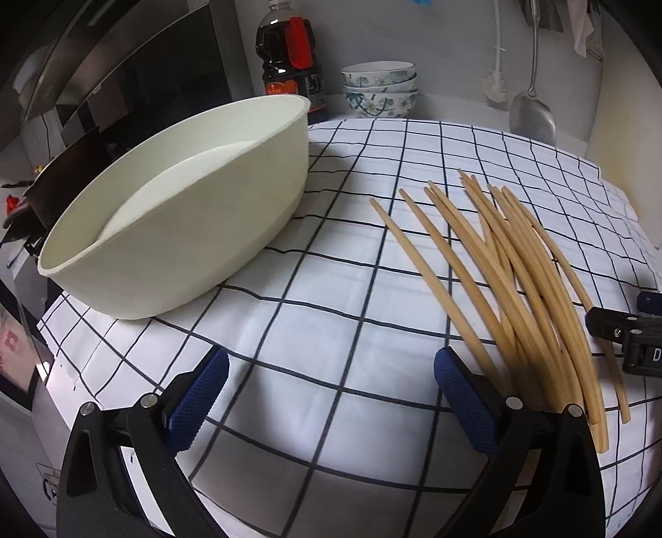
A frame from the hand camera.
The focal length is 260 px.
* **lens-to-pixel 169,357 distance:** 0.122 meters.
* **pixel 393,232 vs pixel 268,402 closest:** Pixel 268,402.
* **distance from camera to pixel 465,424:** 0.072 meters.
